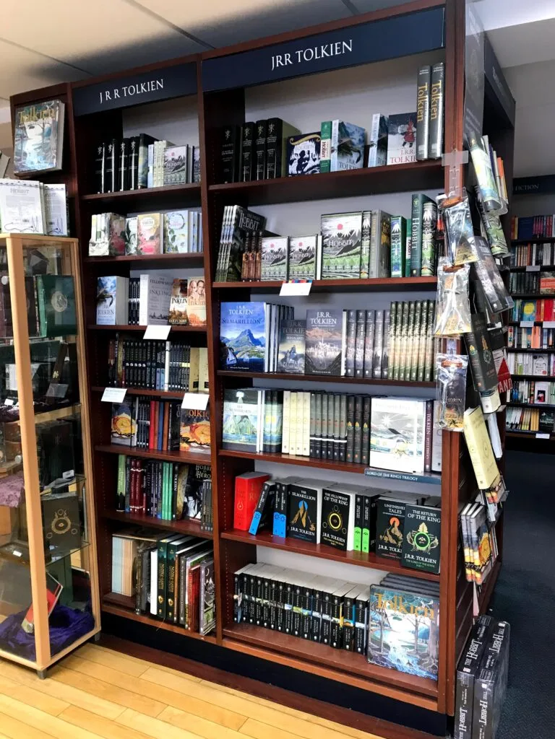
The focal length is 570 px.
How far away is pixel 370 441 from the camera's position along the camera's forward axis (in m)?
2.23

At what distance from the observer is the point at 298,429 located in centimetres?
239

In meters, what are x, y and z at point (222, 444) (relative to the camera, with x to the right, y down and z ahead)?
(-0.24, 0.33, 2.54)

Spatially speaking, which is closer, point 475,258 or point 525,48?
point 475,258

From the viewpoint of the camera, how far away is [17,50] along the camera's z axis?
2441mm

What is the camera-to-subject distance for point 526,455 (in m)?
6.28

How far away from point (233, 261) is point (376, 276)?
62 centimetres

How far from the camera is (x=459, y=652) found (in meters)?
2.22

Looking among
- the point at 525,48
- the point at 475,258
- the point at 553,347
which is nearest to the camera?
the point at 475,258

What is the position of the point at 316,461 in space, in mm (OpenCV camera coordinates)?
(156, 371, 2314)

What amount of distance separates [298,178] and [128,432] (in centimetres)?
146

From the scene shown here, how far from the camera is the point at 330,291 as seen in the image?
2.43 meters

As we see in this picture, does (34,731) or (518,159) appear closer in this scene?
(34,731)

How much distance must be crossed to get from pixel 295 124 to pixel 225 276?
0.77m

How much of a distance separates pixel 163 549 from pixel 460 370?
1.61 meters

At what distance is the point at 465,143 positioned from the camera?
2.01 m

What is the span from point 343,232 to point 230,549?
1482 millimetres

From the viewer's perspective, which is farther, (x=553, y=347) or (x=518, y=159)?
(x=553, y=347)

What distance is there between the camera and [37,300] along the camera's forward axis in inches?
98.0

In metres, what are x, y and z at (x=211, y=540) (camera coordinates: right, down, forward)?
(-0.32, 0.83, 2.80)

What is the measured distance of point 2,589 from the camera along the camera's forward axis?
8.98ft

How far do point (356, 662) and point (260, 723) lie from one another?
1.45 ft

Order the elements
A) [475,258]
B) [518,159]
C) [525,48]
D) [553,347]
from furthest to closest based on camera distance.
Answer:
[553,347] → [518,159] → [525,48] → [475,258]
